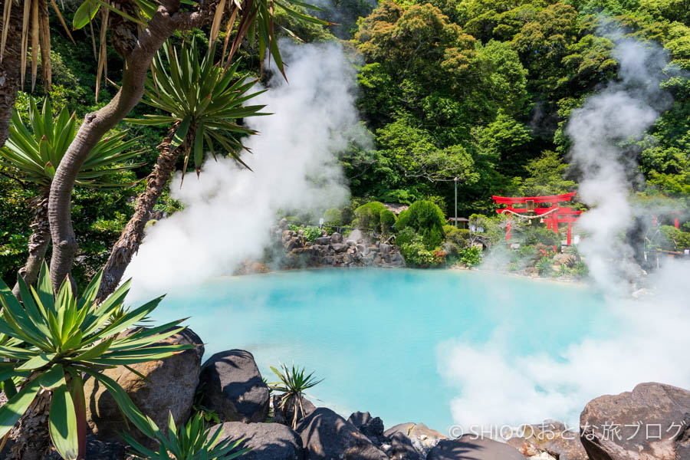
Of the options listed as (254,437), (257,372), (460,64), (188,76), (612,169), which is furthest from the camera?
(460,64)

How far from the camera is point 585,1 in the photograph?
19578 mm

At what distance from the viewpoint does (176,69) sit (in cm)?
254

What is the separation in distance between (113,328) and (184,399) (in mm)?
1273

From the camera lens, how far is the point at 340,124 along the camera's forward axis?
1775 centimetres

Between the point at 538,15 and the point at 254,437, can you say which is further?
the point at 538,15

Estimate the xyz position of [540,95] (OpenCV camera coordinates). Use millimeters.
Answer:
(11846, -8169, 19922)

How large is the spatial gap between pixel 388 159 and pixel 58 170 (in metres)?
17.3

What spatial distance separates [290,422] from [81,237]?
329cm

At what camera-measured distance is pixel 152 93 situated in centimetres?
269

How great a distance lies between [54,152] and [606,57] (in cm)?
2252

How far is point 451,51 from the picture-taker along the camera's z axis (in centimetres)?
1878

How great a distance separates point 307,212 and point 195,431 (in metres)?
13.1

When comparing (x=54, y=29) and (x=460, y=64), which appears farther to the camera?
(x=460, y=64)

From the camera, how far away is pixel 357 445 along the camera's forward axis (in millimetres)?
2316

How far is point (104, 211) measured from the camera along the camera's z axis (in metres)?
4.21

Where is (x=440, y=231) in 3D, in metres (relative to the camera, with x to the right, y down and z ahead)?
(4.06, 0.08, 13.97)

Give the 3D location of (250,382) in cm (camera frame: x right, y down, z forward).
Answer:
(-85, 137, 296)

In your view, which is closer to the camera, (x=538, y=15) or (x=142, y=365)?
(x=142, y=365)

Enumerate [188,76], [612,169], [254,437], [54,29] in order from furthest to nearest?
[612,169], [54,29], [188,76], [254,437]

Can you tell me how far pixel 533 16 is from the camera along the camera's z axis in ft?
65.8

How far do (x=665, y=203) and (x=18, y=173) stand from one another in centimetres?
1508

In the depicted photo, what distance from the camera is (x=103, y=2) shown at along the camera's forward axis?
4.37 ft
